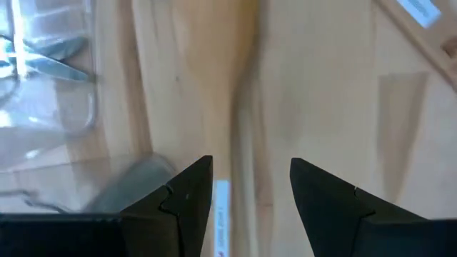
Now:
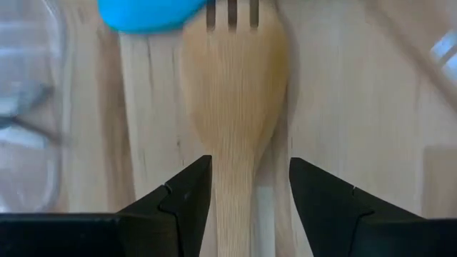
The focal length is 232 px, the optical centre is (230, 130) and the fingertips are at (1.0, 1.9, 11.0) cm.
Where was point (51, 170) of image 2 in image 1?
[91, 102]
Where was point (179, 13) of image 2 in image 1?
out of view
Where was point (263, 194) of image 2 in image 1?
[242, 115]
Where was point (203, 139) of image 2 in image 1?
[195, 78]
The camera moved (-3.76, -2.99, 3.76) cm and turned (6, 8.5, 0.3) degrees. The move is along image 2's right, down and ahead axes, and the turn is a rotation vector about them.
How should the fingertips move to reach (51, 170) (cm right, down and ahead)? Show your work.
In image 1: (91, 102)
Lens distortion: small
Without the rotation = (91, 102) rotated by (-6, -8.5, -0.3) degrees = (40, 126)
Shift in y = 126 − 170 = -44 px
Pixels from centre = 126 − 130 = -4 px
Depth = (focal length × move down − pixels from centre × move ahead) ÷ shift = (232 × (-2.99) − (-4) × 3.76) ÷ (-44) = (-693.68 − (-15.04)) ÷ (-44) = -678.64 ÷ (-44) = 15.4 cm
Right of the camera = (x − centre x) × depth ÷ focal length = (51 − 230) × 15.4 ÷ 232 = -11.9 cm
Down from the camera = (y − centre y) × depth ÷ focal length = (170 − 130) × 15.4 ÷ 232 = 2.7 cm
From the fingertips = (right, down, depth) − fingertips = (-11.9, 2.7, 15.4) − (1.0, 1.9, 11.0) = (-12.9, 0.8, 4.4) cm
If I closed now, would that point be between the fingertips? no
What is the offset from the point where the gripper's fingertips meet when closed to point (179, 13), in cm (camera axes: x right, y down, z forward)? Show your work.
In image 1: out of view, so can't triangulate
Depth by eye ≈ 13.1 cm
Right of the camera = (x − centre x) × depth ÷ focal length = (179 − 230) × 13.1 ÷ 232 = -2.9 cm
Down from the camera = (y − centre y) × depth ÷ focal length = (13 − 130) × 13.1 ÷ 232 = -6.6 cm
From the fingertips = (right, down, depth) − fingertips = (-2.9, -6.6, 13.1) − (1.0, 1.9, 11.0) = (-3.9, -8.5, 2.1) cm
If I closed now, would that point be between the fingertips? no
